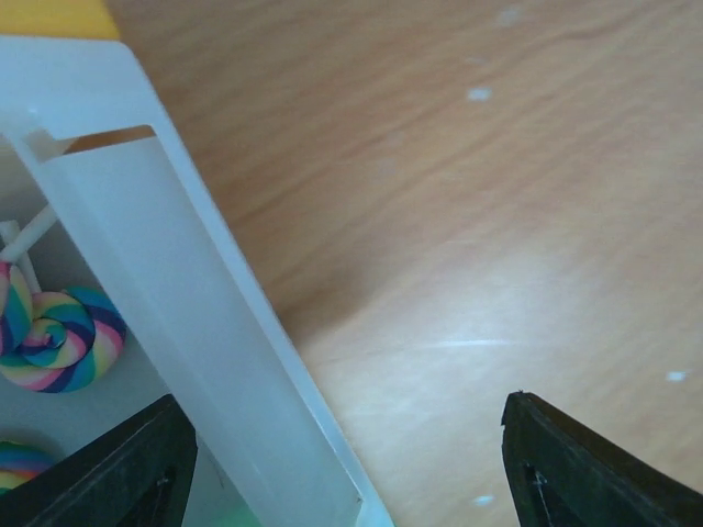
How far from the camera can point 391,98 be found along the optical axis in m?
0.122

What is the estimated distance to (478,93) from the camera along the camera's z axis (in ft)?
0.424

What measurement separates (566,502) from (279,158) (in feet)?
0.320

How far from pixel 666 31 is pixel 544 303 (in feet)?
0.338

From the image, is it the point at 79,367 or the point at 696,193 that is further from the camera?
the point at 696,193

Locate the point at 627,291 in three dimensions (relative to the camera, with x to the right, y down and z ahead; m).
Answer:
(0.105, 0.010, 0.159)

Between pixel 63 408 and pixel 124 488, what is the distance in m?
0.057

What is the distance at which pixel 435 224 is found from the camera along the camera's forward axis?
0.132 metres

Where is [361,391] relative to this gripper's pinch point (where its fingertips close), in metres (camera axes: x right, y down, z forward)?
(0.004, 0.004, 0.037)

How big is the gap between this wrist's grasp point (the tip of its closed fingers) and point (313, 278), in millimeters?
42

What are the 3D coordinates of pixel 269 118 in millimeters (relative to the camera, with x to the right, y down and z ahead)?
(-20, -39, 113)

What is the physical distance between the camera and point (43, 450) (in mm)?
108

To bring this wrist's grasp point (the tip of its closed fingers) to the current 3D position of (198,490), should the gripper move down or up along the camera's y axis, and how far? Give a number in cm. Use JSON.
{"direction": "down", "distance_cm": 2.9}

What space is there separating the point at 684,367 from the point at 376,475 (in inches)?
5.40

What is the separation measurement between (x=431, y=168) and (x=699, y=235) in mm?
120

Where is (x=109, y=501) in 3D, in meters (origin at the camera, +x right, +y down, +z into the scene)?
(-0.035, 0.034, 0.062)

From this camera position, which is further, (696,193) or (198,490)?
(696,193)

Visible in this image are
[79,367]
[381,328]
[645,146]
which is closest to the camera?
[79,367]

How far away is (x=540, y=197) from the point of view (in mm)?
141

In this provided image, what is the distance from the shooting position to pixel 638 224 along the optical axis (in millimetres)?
156

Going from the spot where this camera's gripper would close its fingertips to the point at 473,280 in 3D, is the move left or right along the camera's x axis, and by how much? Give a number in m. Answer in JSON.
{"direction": "right", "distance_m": 0.040}

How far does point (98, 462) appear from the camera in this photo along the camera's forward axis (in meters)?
0.062

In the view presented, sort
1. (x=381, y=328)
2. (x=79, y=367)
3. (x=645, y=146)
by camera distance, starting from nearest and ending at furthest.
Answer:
(x=79, y=367), (x=381, y=328), (x=645, y=146)

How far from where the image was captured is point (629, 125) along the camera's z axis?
0.148 m

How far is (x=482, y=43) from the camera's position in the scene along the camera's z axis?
0.417 feet

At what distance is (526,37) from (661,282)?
10.6 centimetres

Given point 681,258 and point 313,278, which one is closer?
point 313,278
